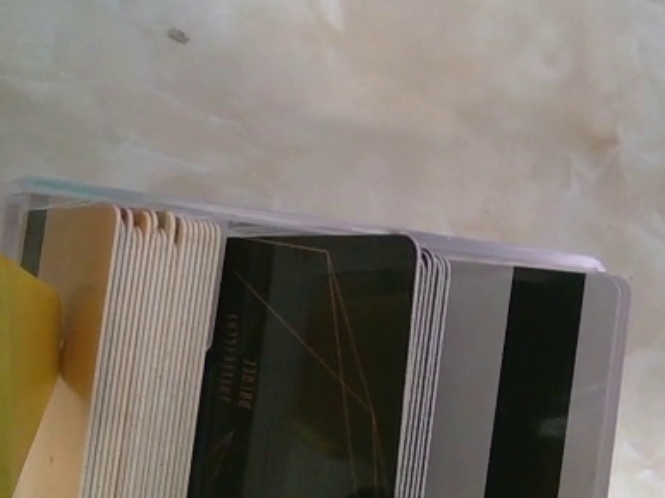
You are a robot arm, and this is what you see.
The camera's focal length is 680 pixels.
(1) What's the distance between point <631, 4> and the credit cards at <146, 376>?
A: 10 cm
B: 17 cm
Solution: B
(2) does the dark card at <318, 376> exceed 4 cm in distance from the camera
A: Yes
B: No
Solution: A
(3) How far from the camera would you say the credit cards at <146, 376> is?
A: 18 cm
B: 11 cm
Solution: B
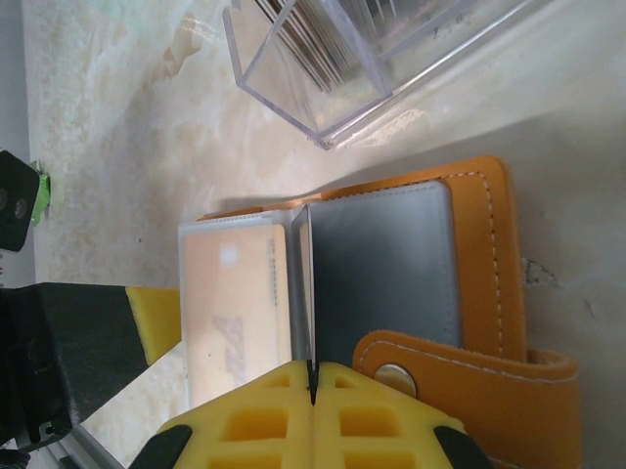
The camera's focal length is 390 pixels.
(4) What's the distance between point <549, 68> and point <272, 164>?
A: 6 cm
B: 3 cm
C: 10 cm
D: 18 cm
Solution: C
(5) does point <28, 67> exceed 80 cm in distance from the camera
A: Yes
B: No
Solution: B
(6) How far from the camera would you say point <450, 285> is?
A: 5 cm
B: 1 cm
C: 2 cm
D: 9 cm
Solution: D
